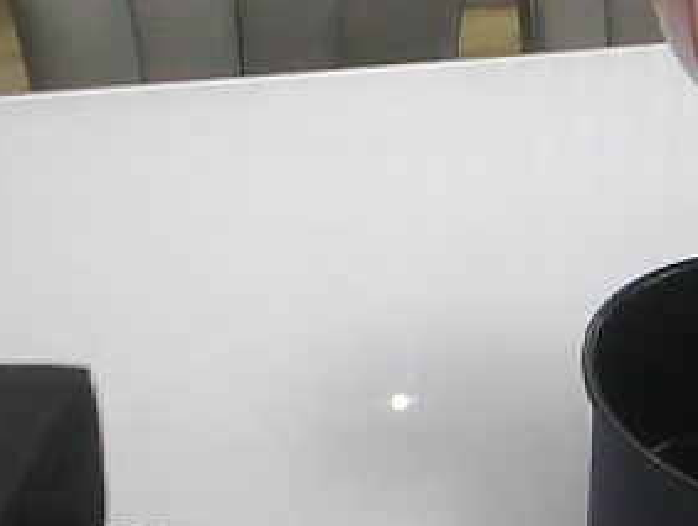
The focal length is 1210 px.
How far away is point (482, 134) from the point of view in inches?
32.33

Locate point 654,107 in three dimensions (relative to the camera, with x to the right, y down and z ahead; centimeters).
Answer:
(21.8, -11.1, 84.9)

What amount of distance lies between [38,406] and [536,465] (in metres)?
0.422

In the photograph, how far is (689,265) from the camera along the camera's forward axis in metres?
0.473

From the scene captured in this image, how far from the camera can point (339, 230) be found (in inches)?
27.78

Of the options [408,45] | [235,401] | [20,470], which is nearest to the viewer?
[20,470]

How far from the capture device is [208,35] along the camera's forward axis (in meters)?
1.332

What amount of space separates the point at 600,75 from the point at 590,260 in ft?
0.966

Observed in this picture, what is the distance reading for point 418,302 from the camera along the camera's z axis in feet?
2.065

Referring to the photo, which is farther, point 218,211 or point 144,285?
point 218,211

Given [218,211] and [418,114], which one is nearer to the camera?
[218,211]

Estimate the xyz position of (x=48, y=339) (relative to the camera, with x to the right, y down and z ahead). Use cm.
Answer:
(-14.6, 3.7, 61.9)

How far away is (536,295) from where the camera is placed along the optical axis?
2.069ft

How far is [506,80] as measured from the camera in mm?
907

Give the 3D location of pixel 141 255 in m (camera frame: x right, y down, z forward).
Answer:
(-0.114, -0.005, 0.690)

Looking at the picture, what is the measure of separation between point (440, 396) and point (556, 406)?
5.3 centimetres

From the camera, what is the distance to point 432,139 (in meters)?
0.816

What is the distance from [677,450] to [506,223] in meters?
0.230

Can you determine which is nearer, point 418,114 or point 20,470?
point 20,470

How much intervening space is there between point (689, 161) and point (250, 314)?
31.7 centimetres

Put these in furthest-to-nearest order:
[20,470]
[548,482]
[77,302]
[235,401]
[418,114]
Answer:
[418,114] > [77,302] > [235,401] > [548,482] > [20,470]

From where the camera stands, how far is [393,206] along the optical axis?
0.731 m

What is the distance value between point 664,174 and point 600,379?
1.145 feet
